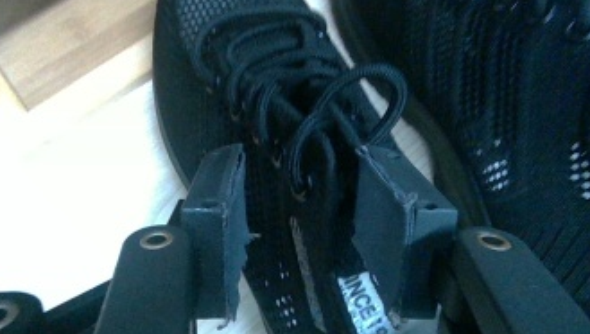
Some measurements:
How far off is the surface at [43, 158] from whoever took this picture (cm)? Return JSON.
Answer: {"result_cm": 21}
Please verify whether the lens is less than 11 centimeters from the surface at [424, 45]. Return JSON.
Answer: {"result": false}
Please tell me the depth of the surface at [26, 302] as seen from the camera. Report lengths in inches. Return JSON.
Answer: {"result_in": 2}
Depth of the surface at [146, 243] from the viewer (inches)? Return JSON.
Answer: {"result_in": 3}
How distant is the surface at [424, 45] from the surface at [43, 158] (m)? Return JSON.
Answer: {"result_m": 0.21}
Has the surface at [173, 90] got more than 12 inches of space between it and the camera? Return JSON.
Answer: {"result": false}
